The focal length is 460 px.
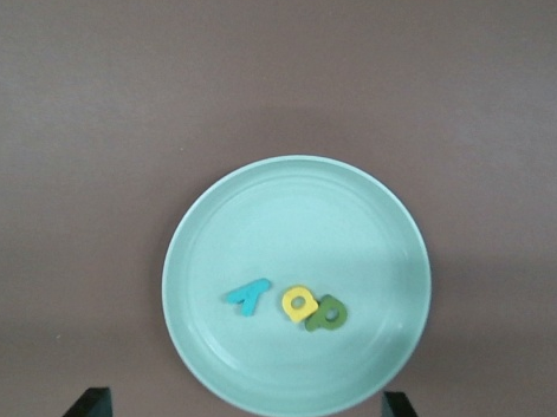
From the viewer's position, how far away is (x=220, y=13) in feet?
1.126

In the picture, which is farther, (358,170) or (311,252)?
(311,252)

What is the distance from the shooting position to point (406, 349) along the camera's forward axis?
342 mm

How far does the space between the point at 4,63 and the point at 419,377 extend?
1.319 ft

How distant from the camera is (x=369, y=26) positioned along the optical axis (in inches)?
13.73

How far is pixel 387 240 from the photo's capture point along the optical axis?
0.348 meters

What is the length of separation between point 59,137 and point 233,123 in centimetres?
13.0

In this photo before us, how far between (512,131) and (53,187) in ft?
1.167

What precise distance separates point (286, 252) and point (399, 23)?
0.631 feet

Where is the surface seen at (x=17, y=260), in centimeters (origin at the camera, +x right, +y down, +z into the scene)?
(-20.1, 4.0, 34.9)

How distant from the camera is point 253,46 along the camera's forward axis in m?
0.346

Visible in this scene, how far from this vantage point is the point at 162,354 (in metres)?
0.358

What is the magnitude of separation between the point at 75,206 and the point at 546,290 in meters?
0.382

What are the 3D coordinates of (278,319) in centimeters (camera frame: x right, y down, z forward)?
(0.0, 8.8, 35.6)

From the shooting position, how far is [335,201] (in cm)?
34.8

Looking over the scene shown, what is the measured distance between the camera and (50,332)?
353 millimetres

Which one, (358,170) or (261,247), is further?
(261,247)

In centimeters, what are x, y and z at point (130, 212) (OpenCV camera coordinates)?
(-11.3, 0.3, 35.0)

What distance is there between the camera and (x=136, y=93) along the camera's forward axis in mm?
345

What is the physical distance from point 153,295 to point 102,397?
22.1cm
